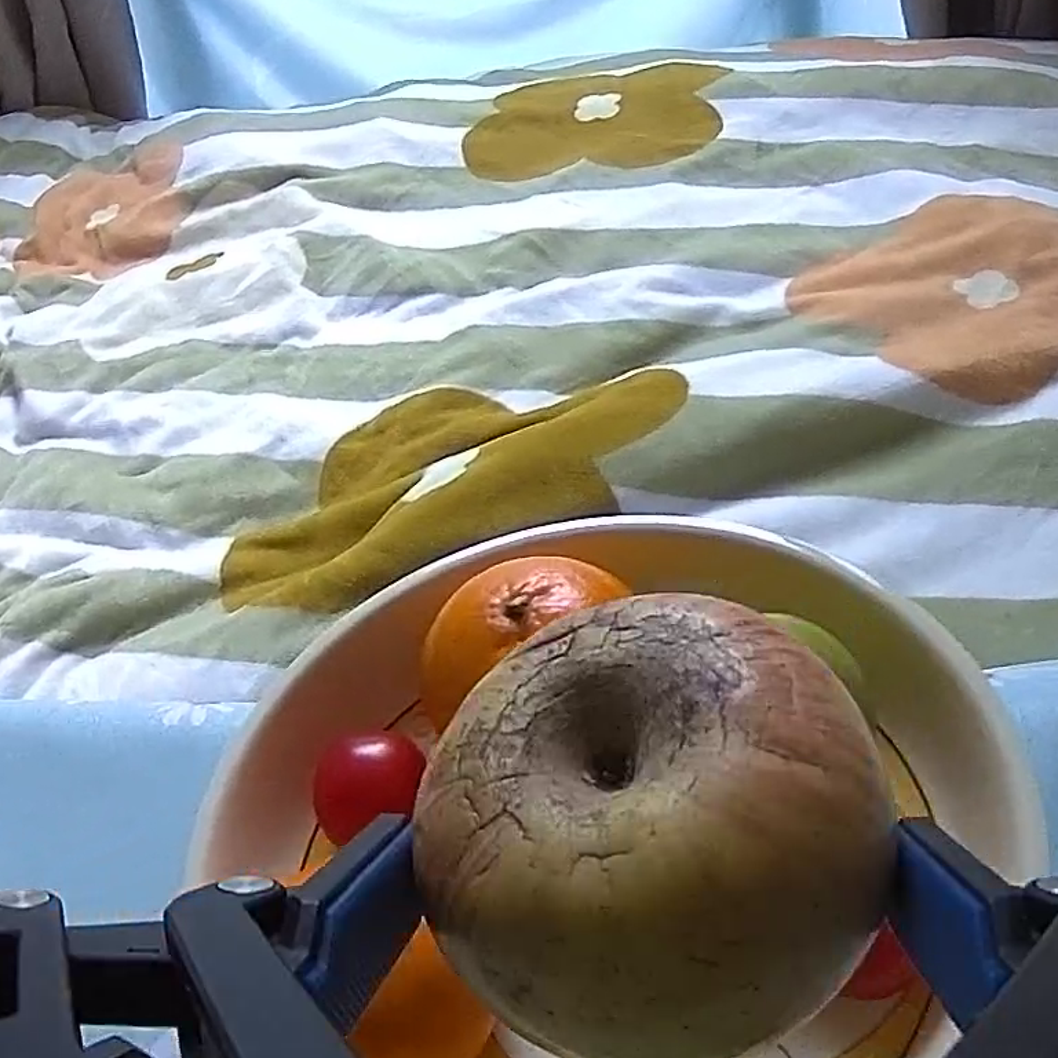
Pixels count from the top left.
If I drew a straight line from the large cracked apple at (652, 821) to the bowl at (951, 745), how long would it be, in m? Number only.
0.143
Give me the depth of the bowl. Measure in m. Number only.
0.236
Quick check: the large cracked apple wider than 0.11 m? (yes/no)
No
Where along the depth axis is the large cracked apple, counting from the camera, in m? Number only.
0.112
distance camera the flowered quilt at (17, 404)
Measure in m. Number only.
0.812
